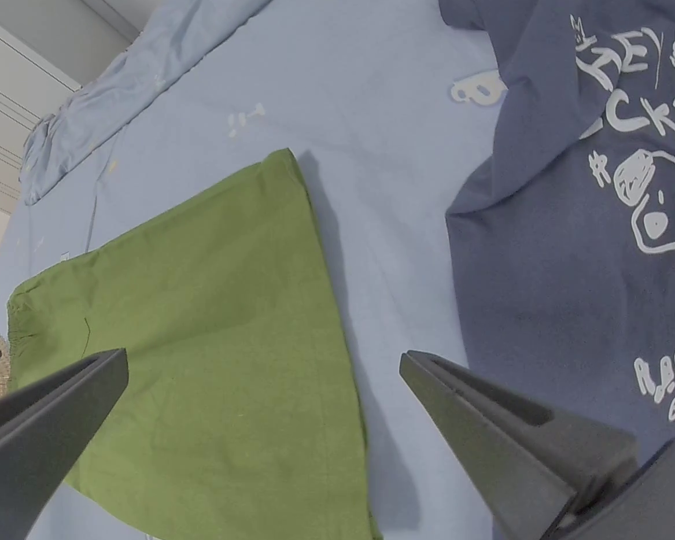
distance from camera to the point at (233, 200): 223 mm.
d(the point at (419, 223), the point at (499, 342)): 81 mm.
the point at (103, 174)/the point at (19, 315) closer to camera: The point at (19, 315).
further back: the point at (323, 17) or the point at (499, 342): The point at (323, 17).
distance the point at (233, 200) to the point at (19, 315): 407 mm.
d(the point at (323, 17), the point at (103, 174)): 446 mm.
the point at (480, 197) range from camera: 161 mm.
